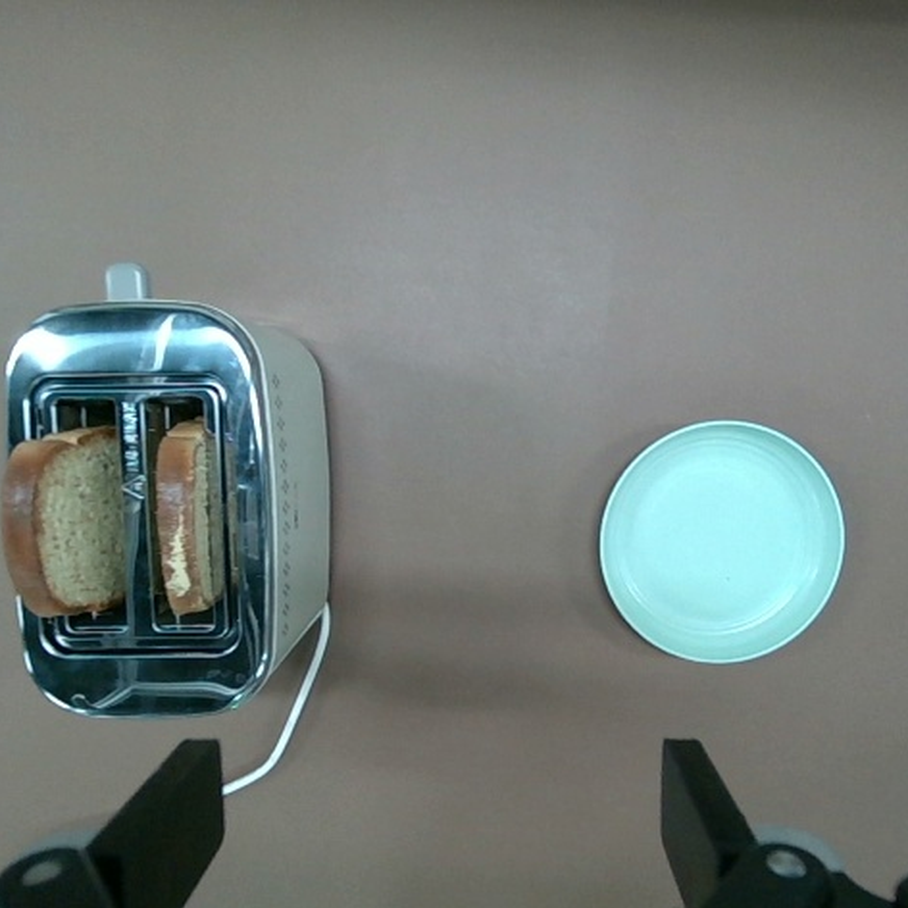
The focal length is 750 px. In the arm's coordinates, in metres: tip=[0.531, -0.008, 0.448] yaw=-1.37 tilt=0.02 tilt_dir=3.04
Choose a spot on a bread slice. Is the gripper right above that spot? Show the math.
Bread slice: at (64, 476)
Going straight down, the gripper lands at: (483, 484)
Gap right in the image ≈ -0.228 m
Gap up in the image ≈ 0.035 m
Image right, in the arm's axes = (cos(yaw), sin(yaw)) = (cos(-1.37), sin(-1.37)) = (0.199, -0.980)
Image up, in the arm's axes = (-sin(yaw), cos(yaw)) = (0.980, 0.199)
Move = gap right × image right + gap up × image up = -0.228 × (0.199, -0.980) + 0.035 × (0.980, 0.199) = (-0.011, 0.230) m
New position = tip + move = (0.531, -0.008) + (-0.011, 0.230) = (0.520, 0.222) m
Distance to move = √((-0.011)² + 0.230²) = 0.230 m
Lined up (within 0.02 m)? 0.230 ≥ 0.02, so no
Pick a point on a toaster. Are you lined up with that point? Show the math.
Toaster: at (141, 364)
Going straight down, the gripper lands at: (483, 484)
Gap right in the image ≈ -0.192 m
Gap up in the image ≈ 0.096 m
Image right, in the arm's axes = (cos(yaw), sin(yaw)) = (cos(-1.37), sin(-1.37)) = (0.199, -0.980)
Image up, in the arm's axes = (-sin(yaw), cos(yaw)) = (0.980, 0.199)
Move = gap right × image right + gap up × image up = -0.192 × (0.199, -0.980) + 0.096 × (0.980, 0.199) = (0.056, 0.207) m
New position = tip + move = (0.531, -0.008) + (0.056, 0.207) = (0.587, 0.199) m
Distance to move = √(0.056² + 0.207²) = 0.214 m
Lined up (within 0.02 m)? 0.214 ≥ 0.02, so no
